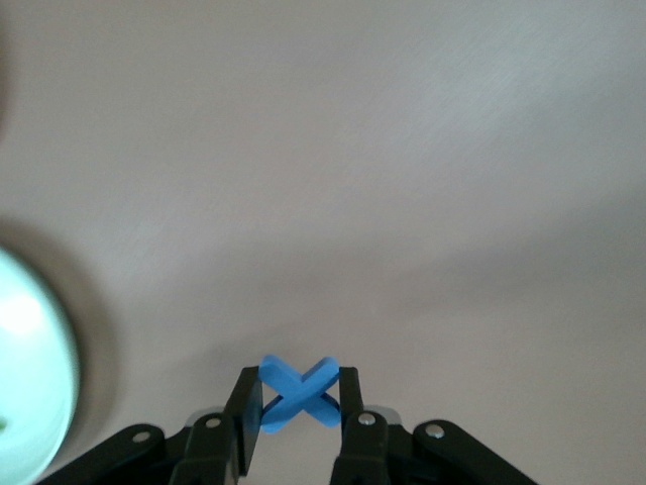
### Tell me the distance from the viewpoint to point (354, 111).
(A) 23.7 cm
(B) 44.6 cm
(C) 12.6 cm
(A) 23.7 cm

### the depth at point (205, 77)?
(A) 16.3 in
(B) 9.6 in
(B) 9.6 in

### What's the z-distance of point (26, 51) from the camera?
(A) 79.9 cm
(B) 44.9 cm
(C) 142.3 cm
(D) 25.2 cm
(D) 25.2 cm

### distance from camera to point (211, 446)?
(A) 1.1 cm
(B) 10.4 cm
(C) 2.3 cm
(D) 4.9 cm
(B) 10.4 cm

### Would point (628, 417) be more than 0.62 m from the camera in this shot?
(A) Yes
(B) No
(B) No

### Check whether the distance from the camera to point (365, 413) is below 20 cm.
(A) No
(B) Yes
(B) Yes

